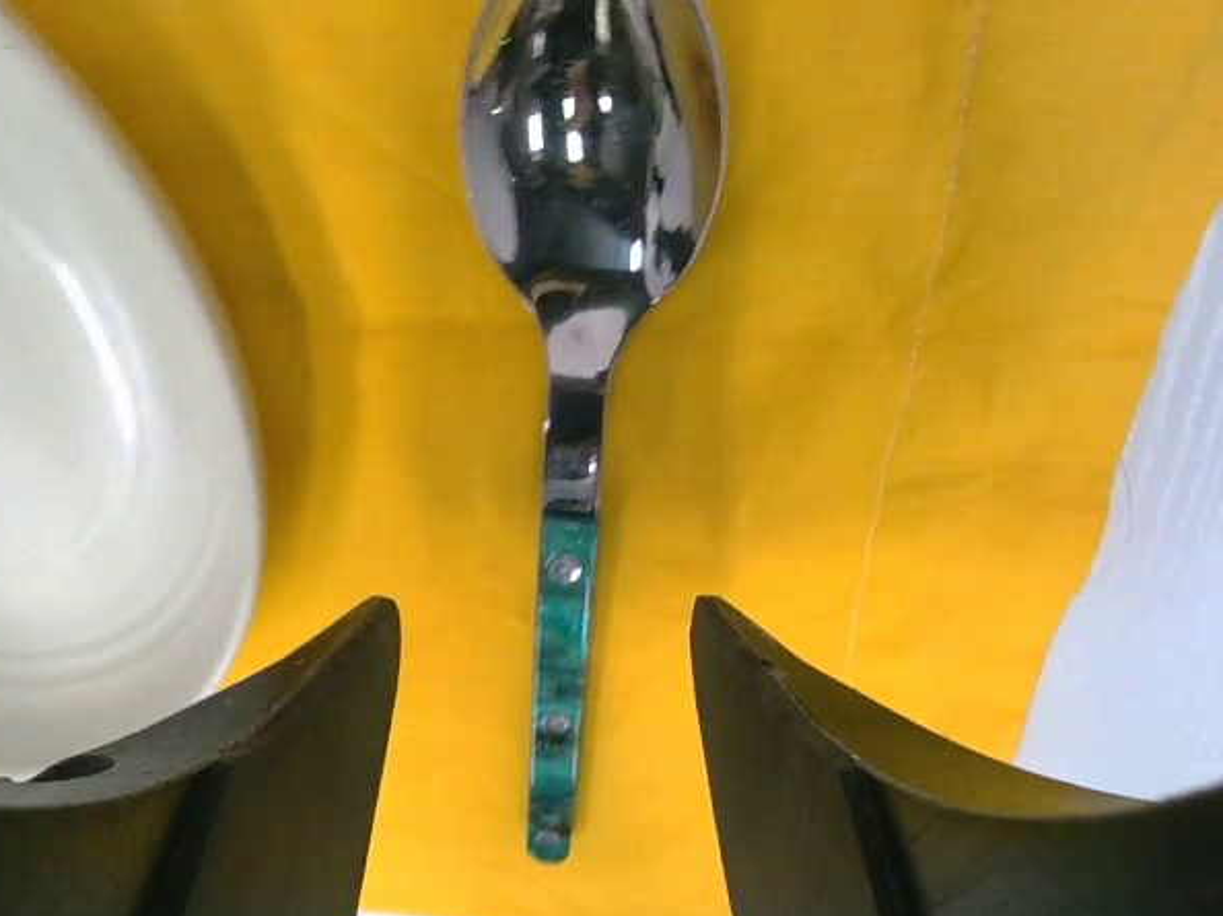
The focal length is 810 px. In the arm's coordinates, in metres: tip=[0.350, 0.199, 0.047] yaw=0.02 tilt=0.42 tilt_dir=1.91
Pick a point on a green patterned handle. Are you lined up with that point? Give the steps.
Green patterned handle: pixel (567, 534)
Spot straight below the gripper: (559, 553)
Offset right in the image: about 0.001 m
Offset up in the image: about 0.005 m
Image right, in the arm's axes = (cos(yaw), sin(yaw)) = (cos(0.02), sin(0.02)) = (1.000, 0.020)
Image up, in the arm's axes = (-sin(yaw), cos(yaw)) = (-0.020, 1.000)
Move = offset right * image right + offset up * image up = 0.001 * (1.000, 0.020) + 0.005 * (-0.020, 1.000) = (0.001, 0.005) m
Target = tip + move = (0.350, 0.199) + (0.001, 0.005) = (0.351, 0.204) m
Distance to move = sqrt(0.001^2 + 0.005^2) = 0.005 m
Lined up (within 0.02 m)? 0.005 < 0.02, so yes
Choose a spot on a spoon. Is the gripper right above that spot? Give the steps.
Spoon: pixel (593, 103)
Spot straight below the gripper: (559, 553)
Offset right in the image: about 0.007 m
Offset up in the image: about 0.084 m
Image right, in the arm's axes = (cos(yaw), sin(yaw)) = (cos(0.02), sin(0.02)) = (1.000, 0.020)
Image up, in the arm's axes = (-sin(yaw), cos(yaw)) = (-0.020, 1.000)
Move = offset right * image right + offset up * image up = 0.007 * (1.000, 0.020) + 0.084 * (-0.020, 1.000) = (0.005, 0.084) m
Target = tip + move = (0.350, 0.199) + (0.005, 0.084) = (0.355, 0.283) m
Distance to move = sqrt(0.005^2 + 0.084^2) = 0.084 m
Lined up (within 0.02 m)? 0.084 >= 0.02, so no
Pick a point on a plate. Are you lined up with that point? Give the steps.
Plate: pixel (85, 495)
Spot straight below the gripper: (559, 553)
Offset right in the image: about -0.109 m
Offset up in the image: about 0.003 m
Image right, in the arm's axes = (cos(yaw), sin(yaw)) = (cos(0.02), sin(0.02)) = (1.000, 0.020)
Image up, in the arm's axes = (-sin(yaw), cos(yaw)) = (-0.020, 1.000)
Move = offset right * image right + offset up * image up = -0.109 * (1.000, 0.020) + 0.003 * (-0.020, 1.000) = (-0.109, 0.001) m
Target = tip + move = (0.350, 0.199) + (-0.109, 0.001) = (0.241, 0.200) m
Distance to move = sqrt((-0.109)^2 + 0.001^2) = 0.109 m
Lined up (within 0.02 m)? 0.109 >= 0.02, so no
